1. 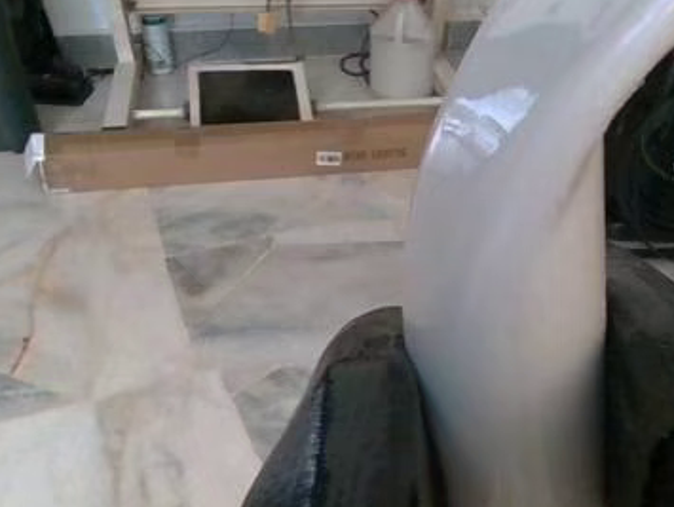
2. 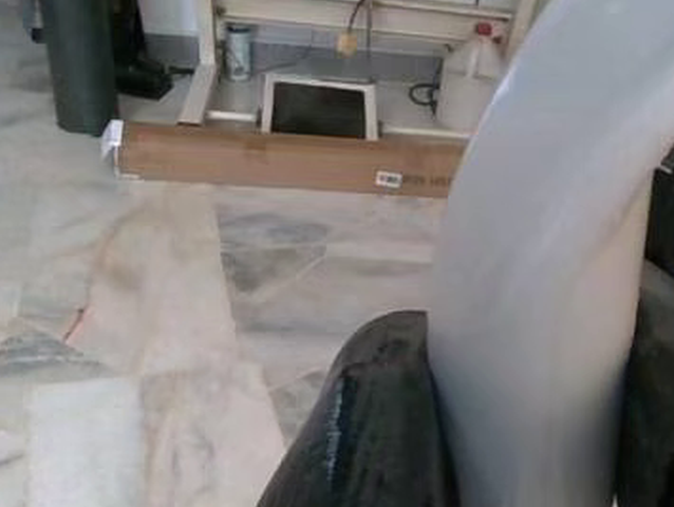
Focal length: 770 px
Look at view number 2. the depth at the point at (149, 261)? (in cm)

Approx. 127.2 cm.

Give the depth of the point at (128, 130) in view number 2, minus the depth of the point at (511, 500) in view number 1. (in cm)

138.7 cm.

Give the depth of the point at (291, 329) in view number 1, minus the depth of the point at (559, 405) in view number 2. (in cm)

105.6 cm.

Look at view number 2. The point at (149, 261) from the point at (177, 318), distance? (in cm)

Approx. 15.7 cm.

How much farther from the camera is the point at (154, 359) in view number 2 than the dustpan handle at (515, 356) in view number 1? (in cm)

101.1 cm.

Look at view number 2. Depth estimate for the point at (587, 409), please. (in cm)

Approx. 7.0 cm.

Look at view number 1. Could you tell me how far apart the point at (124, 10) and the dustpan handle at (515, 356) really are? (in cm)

Approx. 174.2 cm.

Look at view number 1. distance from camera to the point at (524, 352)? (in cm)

Approx. 6.6 cm.

